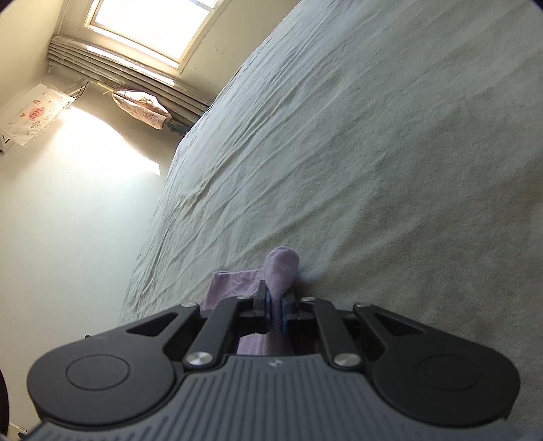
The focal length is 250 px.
Q: How much further away from here is the point at (116, 120) than the point at (380, 155) in m?
A: approx. 1.96m
Q: How much further away from here is the point at (155, 138) than the point at (420, 370) in m?
A: approx. 2.33m
Q: How much further away from here is the point at (153, 145) than the point at (415, 41) in m?
A: approx. 2.16m
Q: Let me know the depth of the point at (155, 107). Give it in m.
A: approx. 2.13m
